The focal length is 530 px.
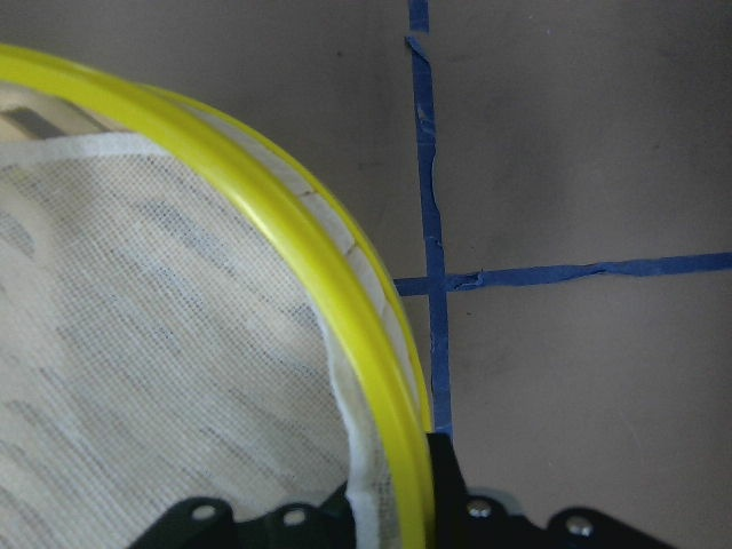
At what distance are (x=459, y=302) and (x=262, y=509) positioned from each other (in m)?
0.17

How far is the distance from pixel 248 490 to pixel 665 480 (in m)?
0.27

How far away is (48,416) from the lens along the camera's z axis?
16.4 centimetres

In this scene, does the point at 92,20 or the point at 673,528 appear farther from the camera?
the point at 673,528

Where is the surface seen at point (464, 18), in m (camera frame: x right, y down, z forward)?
(0.050, -0.132, 0.275)

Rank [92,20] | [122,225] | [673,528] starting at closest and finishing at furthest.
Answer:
1. [122,225]
2. [92,20]
3. [673,528]

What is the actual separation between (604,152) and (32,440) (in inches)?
11.24

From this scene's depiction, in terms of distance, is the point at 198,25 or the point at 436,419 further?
the point at 436,419

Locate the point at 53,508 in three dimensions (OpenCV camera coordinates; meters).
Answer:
(-0.099, 0.074, 0.167)

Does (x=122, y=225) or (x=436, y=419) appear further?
(x=436, y=419)

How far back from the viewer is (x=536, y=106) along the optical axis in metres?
0.28

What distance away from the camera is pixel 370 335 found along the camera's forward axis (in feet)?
0.37

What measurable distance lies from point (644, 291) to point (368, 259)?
0.22 m

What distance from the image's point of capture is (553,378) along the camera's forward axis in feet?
1.00

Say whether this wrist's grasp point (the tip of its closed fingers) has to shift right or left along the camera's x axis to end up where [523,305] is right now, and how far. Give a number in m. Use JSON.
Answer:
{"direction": "right", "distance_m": 0.075}

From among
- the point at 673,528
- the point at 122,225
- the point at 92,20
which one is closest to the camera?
the point at 122,225

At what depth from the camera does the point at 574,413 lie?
307 mm

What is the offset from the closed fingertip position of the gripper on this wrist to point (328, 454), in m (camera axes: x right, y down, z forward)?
(-0.024, -0.004, -0.001)

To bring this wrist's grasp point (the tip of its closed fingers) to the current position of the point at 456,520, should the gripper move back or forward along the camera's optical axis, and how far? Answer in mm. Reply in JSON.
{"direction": "back", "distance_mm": 50}

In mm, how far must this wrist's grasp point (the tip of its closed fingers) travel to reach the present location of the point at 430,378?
145

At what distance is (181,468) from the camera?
0.16 metres

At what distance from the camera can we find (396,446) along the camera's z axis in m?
0.12

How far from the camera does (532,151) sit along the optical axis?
0.28 meters

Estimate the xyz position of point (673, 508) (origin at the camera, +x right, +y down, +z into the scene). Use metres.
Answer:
(0.182, 0.140, 0.316)

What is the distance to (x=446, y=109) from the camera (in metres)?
0.28

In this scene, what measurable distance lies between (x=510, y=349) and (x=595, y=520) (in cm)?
19.9

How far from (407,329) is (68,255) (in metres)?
0.10
